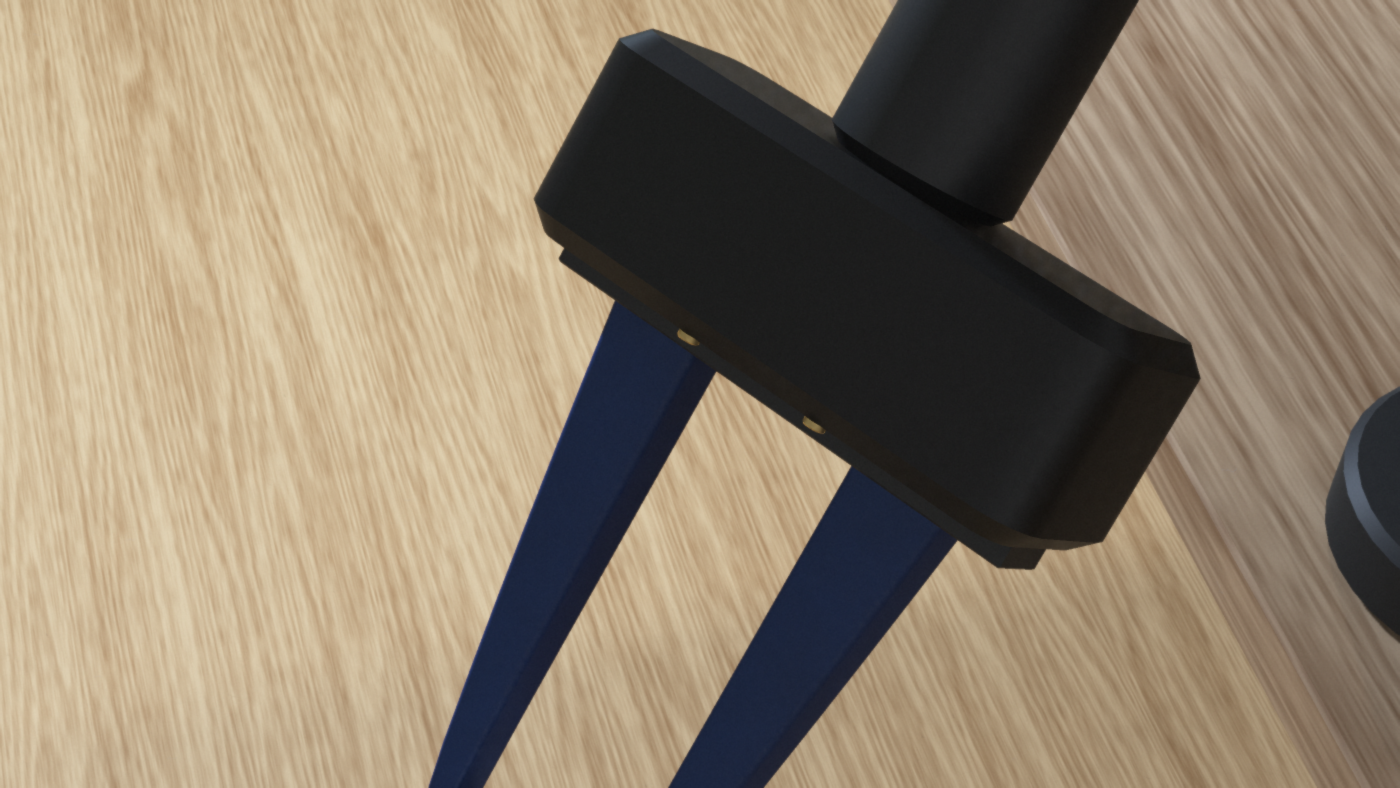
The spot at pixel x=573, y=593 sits 569 millimeters from the camera.
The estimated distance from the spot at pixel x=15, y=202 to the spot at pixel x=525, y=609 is 1605 millimeters.
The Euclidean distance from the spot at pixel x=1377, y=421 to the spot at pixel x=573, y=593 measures 503 millimeters.
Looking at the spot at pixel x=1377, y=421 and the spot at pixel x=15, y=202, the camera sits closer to the spot at pixel x=1377, y=421.
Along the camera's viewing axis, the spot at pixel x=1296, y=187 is 1138 millimeters out.
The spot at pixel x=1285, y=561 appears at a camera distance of 982 millimeters.
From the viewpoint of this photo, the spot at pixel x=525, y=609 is 570 millimeters away.
